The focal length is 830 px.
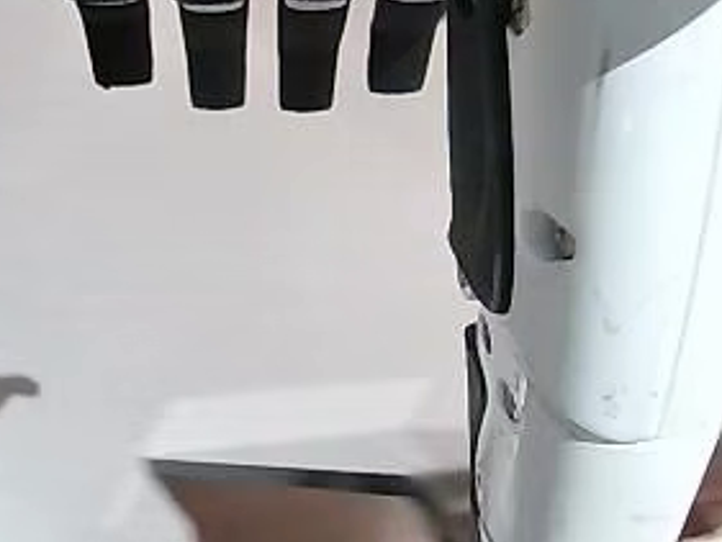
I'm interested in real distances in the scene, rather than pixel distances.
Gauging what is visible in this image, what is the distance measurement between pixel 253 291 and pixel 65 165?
0.683 feet

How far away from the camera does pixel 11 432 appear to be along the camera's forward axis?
24.67 inches

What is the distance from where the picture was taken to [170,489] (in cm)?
68.4

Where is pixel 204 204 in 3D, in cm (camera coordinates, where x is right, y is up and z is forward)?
(-15.2, 6.4, 78.9)

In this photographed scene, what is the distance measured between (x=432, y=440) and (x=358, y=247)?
201mm

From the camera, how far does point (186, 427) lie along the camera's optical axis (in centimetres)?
70.9

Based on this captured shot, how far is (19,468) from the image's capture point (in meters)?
0.62

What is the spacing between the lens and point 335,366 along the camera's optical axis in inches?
32.10

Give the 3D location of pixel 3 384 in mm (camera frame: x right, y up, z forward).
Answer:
(-276, -87, 634)

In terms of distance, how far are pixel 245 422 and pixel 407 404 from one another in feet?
0.59

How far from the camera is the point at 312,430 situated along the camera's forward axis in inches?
30.67

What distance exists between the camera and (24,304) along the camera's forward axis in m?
0.66

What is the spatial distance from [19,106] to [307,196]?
0.983 feet

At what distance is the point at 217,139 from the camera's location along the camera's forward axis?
0.82 m

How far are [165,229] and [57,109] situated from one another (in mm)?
150

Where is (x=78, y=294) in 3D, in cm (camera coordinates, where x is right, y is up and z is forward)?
(-24.0, -2.0, 69.2)

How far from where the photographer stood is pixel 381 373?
0.84 metres
